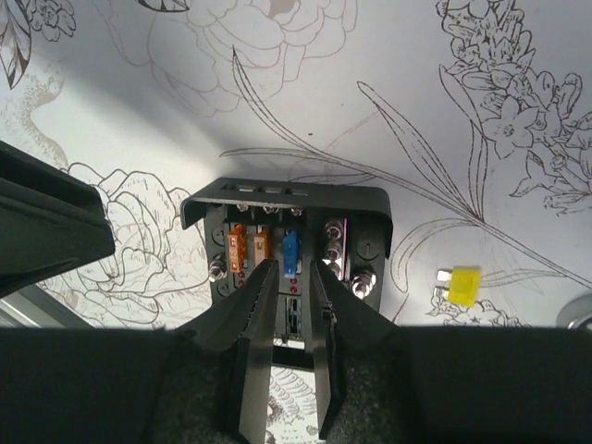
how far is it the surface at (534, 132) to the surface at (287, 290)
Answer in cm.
Approximately 12.3 cm.
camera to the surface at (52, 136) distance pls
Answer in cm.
Approximately 19.1 cm.
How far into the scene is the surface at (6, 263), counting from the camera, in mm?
Approximately 107 mm.
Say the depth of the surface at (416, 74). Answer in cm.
Approximately 14.6 cm.
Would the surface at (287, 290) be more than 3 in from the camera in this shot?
Yep.
